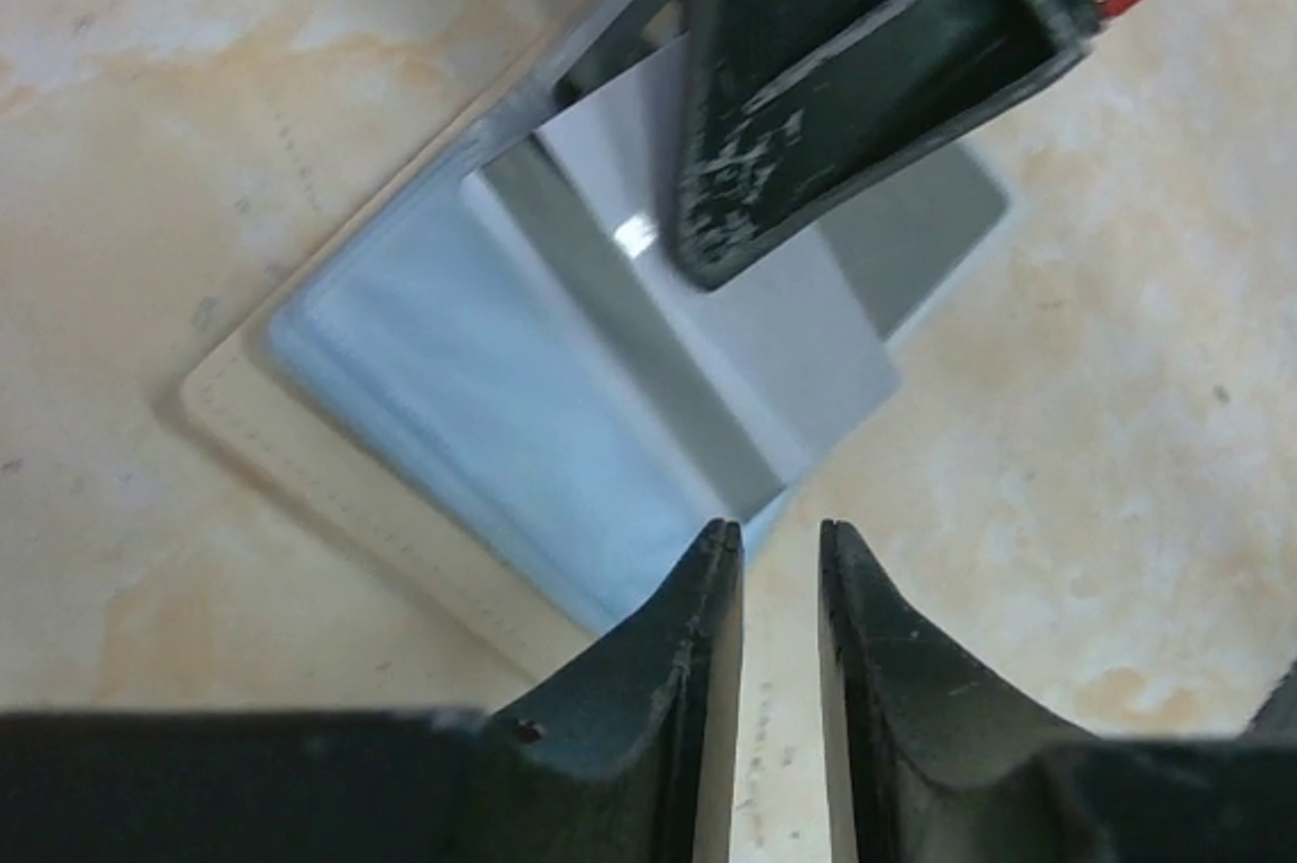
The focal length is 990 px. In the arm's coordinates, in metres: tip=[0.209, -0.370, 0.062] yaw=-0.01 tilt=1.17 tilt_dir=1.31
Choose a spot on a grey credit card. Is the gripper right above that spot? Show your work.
Grey credit card: pixel (777, 359)
Going straight down, the gripper lands at: (639, 566)
Offset right in the picture ~ 0.025 m
Offset up in the picture ~ 0.043 m
Picture right, in the arm's axes = (cos(yaw), sin(yaw)) = (cos(-0.01), sin(-0.01)) = (1.000, -0.010)
Picture up, in the arm's axes = (-sin(yaw), cos(yaw)) = (0.010, 1.000)
Move = offset right * picture right + offset up * picture up = 0.025 * (1.000, -0.010) + 0.043 * (0.010, 1.000) = (0.025, 0.043) m
Goal = tip + move = (0.209, -0.370) + (0.025, 0.043) = (0.234, -0.327) m
Distance to move = sqrt(0.025**2 + 0.043**2) = 0.050 m
Lined up (within 0.02 m)? 0.050 >= 0.02, so no
